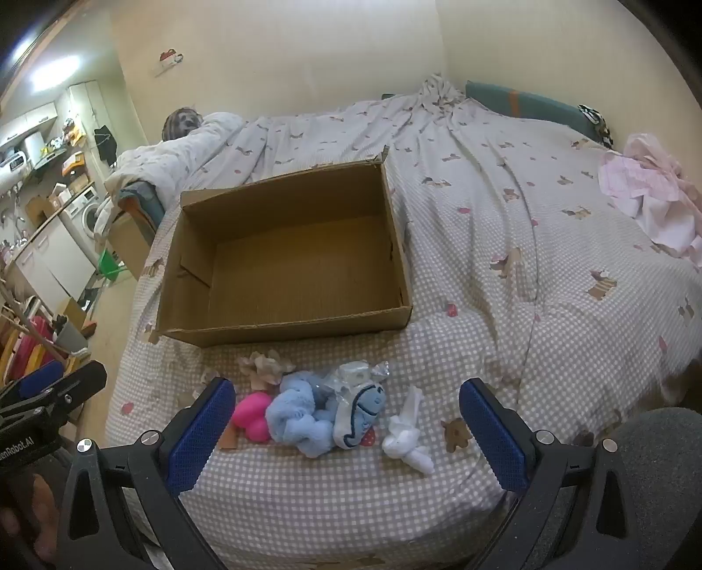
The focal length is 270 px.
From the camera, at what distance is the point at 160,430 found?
25.0 centimetres

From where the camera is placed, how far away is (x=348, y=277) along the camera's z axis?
1.160 ft

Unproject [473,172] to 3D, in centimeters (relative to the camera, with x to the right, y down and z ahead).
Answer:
(29.5, -31.2, 53.6)

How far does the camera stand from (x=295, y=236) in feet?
1.277

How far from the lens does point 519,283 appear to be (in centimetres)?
28.9

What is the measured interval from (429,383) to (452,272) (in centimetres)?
17.2

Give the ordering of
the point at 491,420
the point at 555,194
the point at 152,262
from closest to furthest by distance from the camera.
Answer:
the point at 491,420 < the point at 555,194 < the point at 152,262

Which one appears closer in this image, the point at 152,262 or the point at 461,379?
the point at 461,379

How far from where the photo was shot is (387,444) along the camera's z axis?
0.654 ft

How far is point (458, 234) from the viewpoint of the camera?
1.242 feet

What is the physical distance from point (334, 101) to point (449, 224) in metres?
1.546

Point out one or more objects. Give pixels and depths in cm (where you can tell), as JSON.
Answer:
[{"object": "pink soft toy", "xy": [252, 415], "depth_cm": 23.4}, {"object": "open cardboard box", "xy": [281, 329], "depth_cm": 25.5}, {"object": "blue fluffy scrunchie", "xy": [299, 417], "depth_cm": 21.0}, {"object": "blue-and-white sock", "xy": [360, 417], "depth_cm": 21.3}, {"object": "knotted white cloth", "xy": [406, 434], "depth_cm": 20.0}, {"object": "clear wrapper", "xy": [360, 373]}]

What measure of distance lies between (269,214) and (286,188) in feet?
0.195

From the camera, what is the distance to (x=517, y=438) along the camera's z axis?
6.3cm

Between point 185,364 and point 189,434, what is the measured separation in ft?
0.946

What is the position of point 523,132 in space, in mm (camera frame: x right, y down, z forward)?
(682, -671, 729)

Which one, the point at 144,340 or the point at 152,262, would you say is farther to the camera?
the point at 152,262

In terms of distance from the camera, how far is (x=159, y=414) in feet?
0.874
